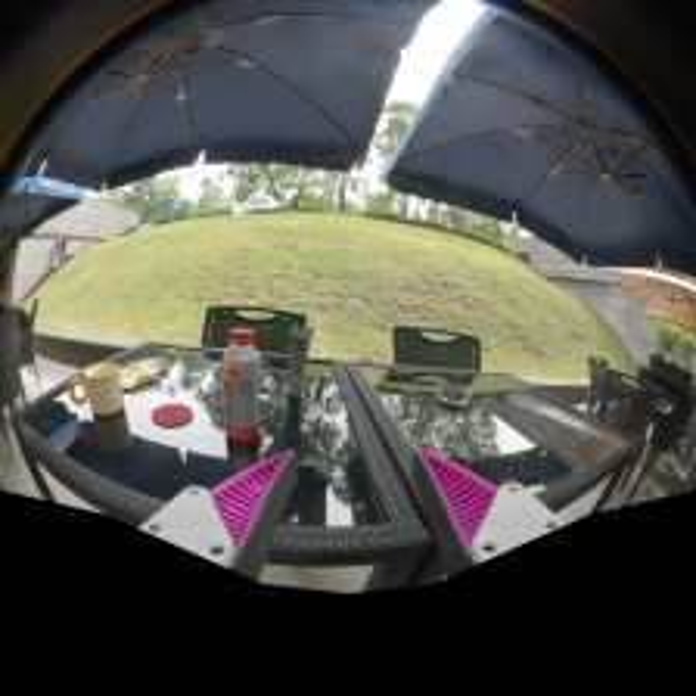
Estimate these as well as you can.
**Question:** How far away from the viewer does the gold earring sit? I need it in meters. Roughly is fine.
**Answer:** I don't see any gold earring in this image.

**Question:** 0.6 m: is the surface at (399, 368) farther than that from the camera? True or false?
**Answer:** True.

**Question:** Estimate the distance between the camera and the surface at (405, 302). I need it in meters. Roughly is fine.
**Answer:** 3.7 m.

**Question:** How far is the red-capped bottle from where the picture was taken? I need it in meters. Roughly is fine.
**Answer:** 0.4 m.

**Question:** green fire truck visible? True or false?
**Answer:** False.

